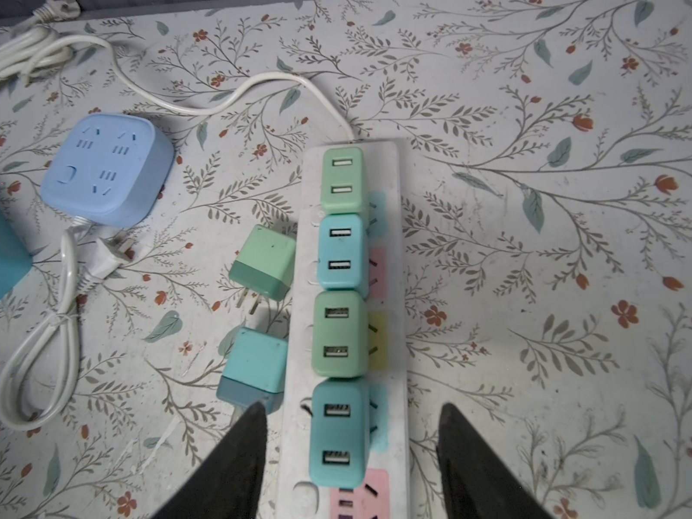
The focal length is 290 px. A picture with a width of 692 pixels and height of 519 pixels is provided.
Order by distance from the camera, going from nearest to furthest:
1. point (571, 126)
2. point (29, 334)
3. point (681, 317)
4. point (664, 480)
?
1. point (664, 480)
2. point (681, 317)
3. point (571, 126)
4. point (29, 334)

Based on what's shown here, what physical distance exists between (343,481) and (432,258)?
5.95 inches

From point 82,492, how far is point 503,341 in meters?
0.321

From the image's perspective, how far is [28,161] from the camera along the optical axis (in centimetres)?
32.5

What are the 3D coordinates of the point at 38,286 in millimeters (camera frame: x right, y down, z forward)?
(-284, 24, 276)

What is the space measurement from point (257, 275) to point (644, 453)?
27.0cm

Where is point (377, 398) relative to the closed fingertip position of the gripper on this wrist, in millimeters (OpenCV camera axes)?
(18, 31, 83)

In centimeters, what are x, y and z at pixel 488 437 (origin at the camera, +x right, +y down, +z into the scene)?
(9.3, 10.9, 19.0)

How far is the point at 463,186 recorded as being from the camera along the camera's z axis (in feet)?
0.790

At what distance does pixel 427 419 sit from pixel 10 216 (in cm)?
43.9

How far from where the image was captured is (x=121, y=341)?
249 millimetres

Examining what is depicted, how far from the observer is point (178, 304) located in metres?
0.250

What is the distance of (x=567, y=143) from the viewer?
9.35 inches

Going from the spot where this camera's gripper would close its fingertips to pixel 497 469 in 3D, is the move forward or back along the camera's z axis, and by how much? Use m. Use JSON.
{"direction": "back", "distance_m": 0.030}

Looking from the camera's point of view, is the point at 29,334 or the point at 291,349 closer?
the point at 291,349

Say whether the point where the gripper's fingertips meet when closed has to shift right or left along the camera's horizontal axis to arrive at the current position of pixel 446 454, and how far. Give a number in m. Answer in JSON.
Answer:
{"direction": "right", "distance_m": 0.029}

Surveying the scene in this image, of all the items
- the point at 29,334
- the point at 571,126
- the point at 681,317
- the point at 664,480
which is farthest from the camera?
the point at 29,334

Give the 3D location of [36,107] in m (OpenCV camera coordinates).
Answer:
(-0.366, -0.169, 0.349)

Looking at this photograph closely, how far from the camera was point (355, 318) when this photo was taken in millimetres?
150

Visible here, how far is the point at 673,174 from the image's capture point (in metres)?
0.217

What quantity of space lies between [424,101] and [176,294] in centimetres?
27.6

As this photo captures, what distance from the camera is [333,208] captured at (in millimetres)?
169

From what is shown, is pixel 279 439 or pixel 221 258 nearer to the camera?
pixel 279 439

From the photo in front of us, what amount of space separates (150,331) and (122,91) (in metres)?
0.268

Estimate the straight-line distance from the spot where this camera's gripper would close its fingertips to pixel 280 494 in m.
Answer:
0.120

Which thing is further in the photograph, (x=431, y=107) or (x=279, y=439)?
(x=431, y=107)

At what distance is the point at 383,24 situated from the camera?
0.305m
